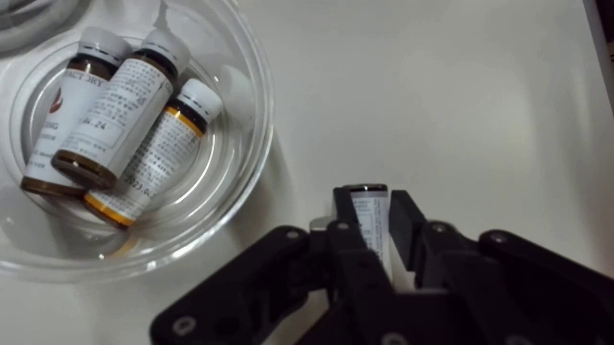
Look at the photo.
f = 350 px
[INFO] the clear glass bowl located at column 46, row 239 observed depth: 17 cm
